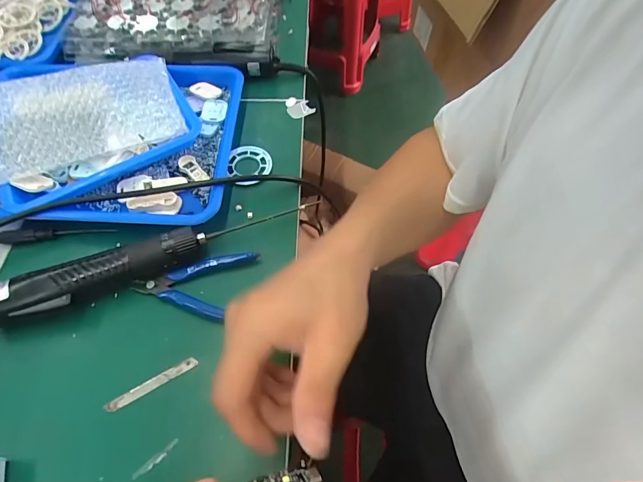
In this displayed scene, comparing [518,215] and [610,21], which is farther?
[518,215]

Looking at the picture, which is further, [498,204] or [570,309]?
[498,204]

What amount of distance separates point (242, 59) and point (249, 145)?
0.134 m

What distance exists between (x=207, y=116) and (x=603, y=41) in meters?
0.396

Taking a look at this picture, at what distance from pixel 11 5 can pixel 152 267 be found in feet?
1.979

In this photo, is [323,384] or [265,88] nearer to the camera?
[323,384]

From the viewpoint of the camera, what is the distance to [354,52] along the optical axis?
1.421 meters

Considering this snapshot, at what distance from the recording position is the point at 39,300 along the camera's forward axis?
32.6cm

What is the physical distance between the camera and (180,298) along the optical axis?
35.8 centimetres

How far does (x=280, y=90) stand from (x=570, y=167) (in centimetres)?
38.1

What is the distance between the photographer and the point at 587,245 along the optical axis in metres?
0.229

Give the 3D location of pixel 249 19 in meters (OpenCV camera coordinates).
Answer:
(-0.100, -0.303, 0.532)

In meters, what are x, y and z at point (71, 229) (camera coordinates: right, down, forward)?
(-0.263, -0.012, 0.393)

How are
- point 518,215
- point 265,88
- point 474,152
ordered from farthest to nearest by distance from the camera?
point 265,88 > point 474,152 > point 518,215

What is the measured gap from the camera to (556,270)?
0.822 feet

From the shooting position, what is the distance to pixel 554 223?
24.6cm

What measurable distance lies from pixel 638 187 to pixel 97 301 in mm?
408

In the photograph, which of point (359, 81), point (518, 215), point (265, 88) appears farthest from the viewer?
point (359, 81)

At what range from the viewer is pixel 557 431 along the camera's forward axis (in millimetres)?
266

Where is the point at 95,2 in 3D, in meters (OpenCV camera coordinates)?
(-0.344, -0.361, 0.568)

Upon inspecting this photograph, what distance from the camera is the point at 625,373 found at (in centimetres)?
21.6

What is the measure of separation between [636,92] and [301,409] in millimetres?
236

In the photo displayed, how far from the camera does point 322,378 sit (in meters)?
0.226
